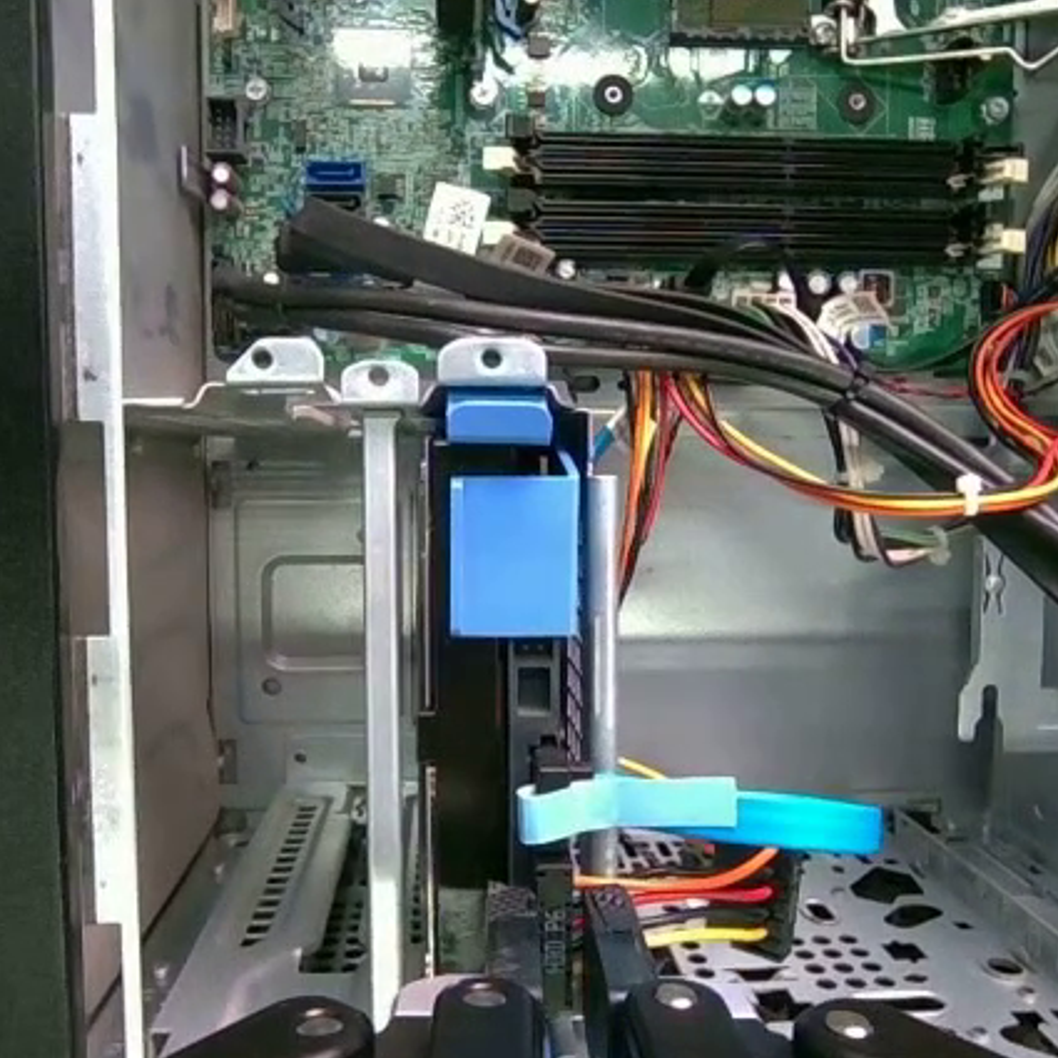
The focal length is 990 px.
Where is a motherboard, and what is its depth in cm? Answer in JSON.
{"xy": [586, 100], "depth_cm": 29.4}
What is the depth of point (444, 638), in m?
0.164
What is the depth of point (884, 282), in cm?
29.8
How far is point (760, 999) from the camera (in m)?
0.227
